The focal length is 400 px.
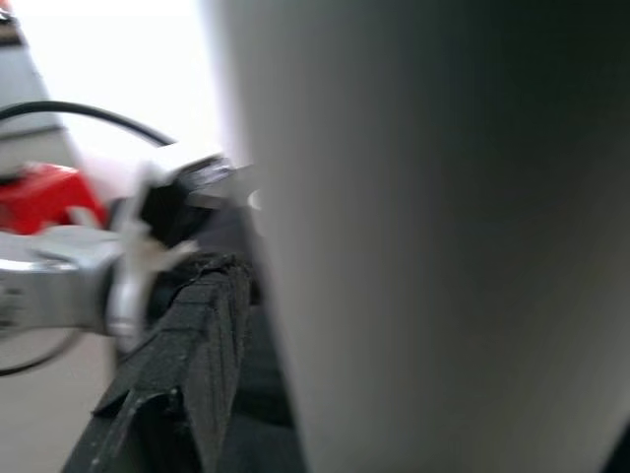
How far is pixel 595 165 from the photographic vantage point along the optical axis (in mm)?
78

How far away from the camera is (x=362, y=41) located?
3.04 inches

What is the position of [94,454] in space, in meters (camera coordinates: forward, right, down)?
(0.056, -0.031, 0.031)

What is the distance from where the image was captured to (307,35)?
0.269 ft

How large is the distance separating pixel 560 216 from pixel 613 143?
1.6 centimetres

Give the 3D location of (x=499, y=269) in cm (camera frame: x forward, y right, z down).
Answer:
(7.1, 3.3, 0.6)

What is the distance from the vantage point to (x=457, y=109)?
0.203 ft

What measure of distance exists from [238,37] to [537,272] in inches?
3.28

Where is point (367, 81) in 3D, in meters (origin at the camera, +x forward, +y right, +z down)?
(0.080, 0.011, -0.030)

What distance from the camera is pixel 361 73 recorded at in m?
0.080

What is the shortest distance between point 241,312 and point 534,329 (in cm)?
6.4

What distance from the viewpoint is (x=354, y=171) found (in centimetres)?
6.8

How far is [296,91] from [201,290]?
1.92 inches

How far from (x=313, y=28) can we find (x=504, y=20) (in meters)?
0.051

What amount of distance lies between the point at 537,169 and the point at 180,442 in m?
0.081

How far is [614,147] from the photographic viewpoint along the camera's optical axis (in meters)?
0.076

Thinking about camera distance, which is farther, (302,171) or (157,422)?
(302,171)

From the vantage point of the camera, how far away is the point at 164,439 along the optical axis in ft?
0.204

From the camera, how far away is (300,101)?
9.1 centimetres
